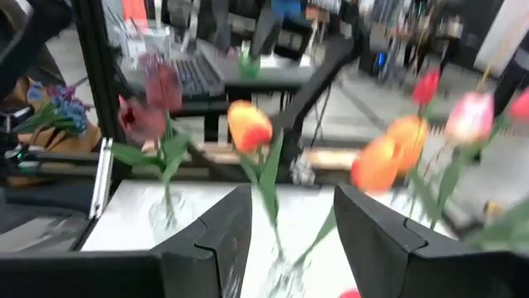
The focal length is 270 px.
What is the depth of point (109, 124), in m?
0.51
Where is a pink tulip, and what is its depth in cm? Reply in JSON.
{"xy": [469, 124], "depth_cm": 23.7}
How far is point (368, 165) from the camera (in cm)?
19.2
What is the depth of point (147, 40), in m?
0.99
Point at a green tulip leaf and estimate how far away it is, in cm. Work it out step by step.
Pixel: (129, 154)
Edges: (111, 147), (161, 167)
Size in the image = sqrt((161 - 111)^2 + (167 - 147)^2) = 54 px
Physical size ≈ 5.6 cm
Depth = focal length * physical size / size in the image = 270 * 5.6 / 54 = 28.0 cm
